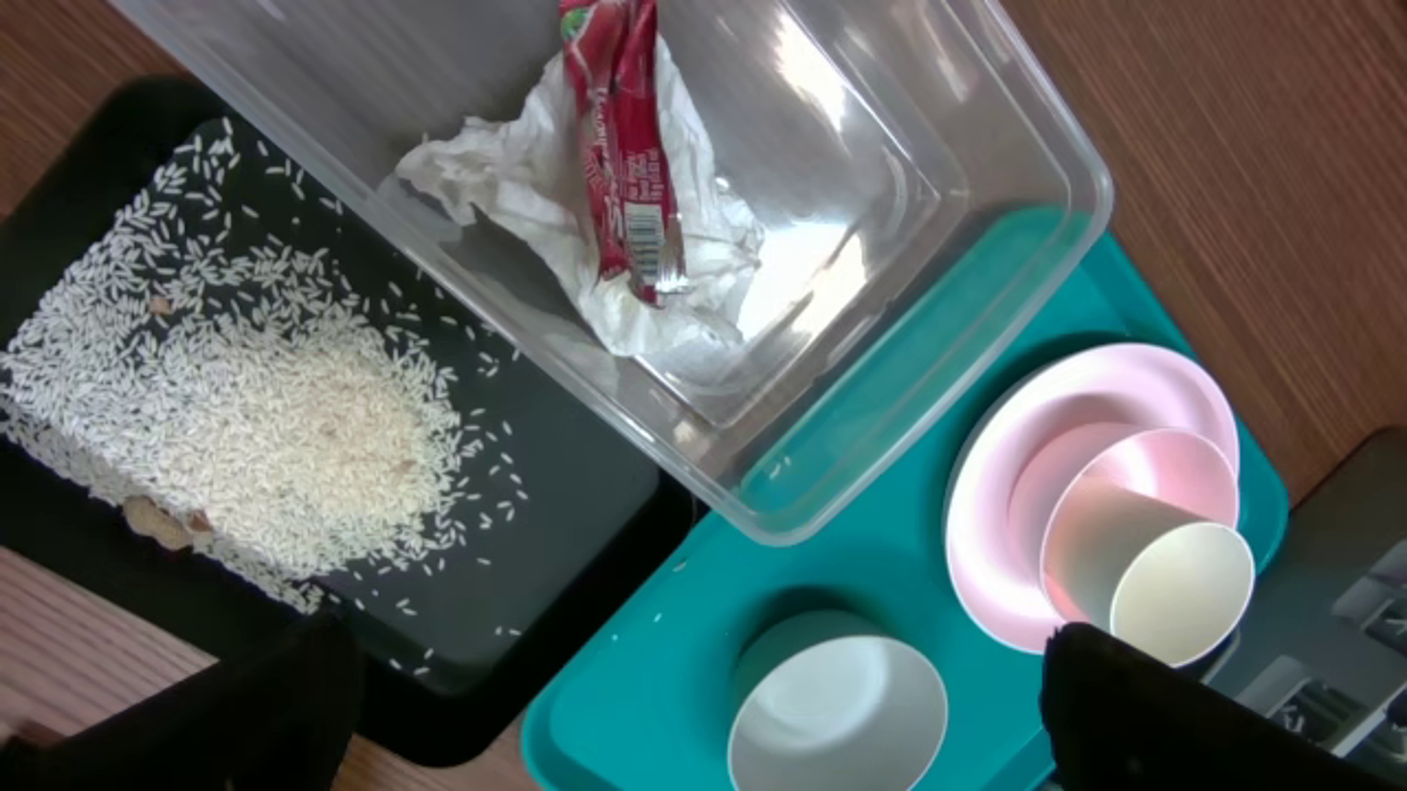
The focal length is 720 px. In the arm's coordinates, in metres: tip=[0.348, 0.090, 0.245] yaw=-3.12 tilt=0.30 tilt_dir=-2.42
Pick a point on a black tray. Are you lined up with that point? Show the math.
Black tray: at (574, 561)
Spot straight below the gripper: (586, 346)
Offset right in the image ~ -0.008 m
Offset up in the image ~ -0.117 m
Image right, in the arm's axes = (cos(yaw), sin(yaw)) = (cos(-3.12), sin(-3.12)) = (-1.000, -0.022)
Image up, in the arm's axes = (-sin(yaw), cos(yaw)) = (0.022, -1.000)
Move = offset right * image right + offset up * image up = -0.008 * (-1.000, -0.022) + (-0.117) * (0.022, -1.000) = (0.005, 0.117) m
Goal = tip + move = (0.348, 0.090) + (0.005, 0.117) = (0.353, 0.207) m
Distance to move = sqrt(0.005**2 + 0.117**2) = 0.117 m
Lined up (within 0.02 m)? 0.117 >= 0.02, so no
